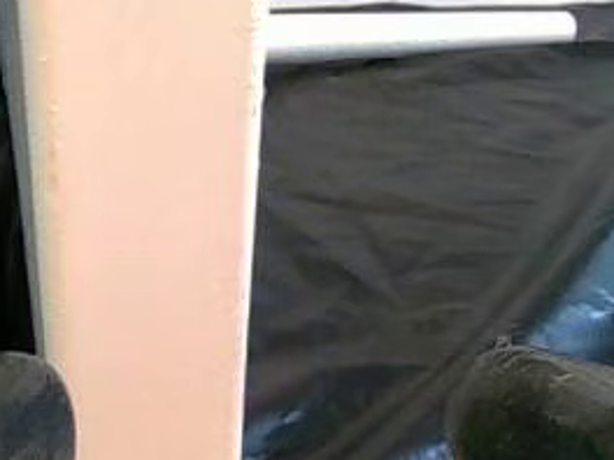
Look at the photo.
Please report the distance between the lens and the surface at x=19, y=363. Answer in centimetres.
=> Its depth is about 9.8cm.
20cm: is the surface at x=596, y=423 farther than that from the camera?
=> no
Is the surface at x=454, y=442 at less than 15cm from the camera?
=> yes
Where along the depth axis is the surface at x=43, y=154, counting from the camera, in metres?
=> Roughly 0.184m from the viewpoint.
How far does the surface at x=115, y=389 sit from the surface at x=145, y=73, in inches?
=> Straight line: 2.8in.
